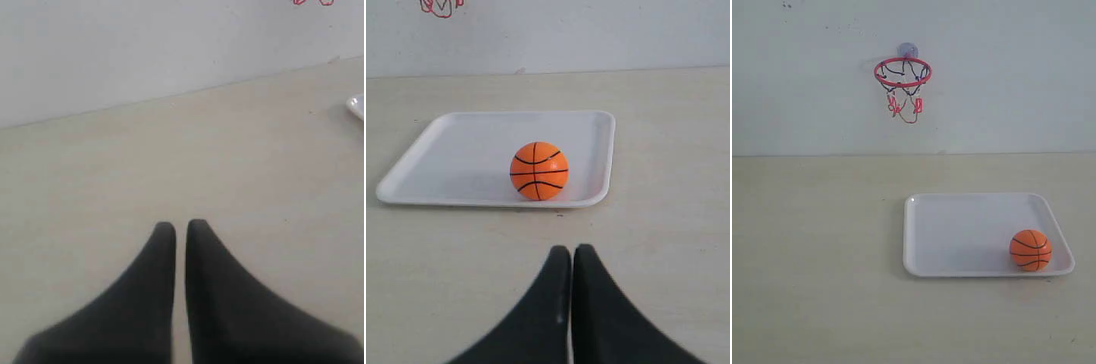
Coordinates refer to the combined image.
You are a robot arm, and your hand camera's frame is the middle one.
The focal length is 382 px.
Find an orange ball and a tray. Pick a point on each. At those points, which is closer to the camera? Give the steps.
Orange ball: pixel (538, 172), depth ≈ 37.1 cm
Tray: pixel (451, 155), depth ≈ 49.2 cm
Compare the depths: 37.1 < 49.2
Closer: orange ball
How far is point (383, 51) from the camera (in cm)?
70.9
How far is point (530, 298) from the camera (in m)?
0.09
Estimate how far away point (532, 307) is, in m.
0.08
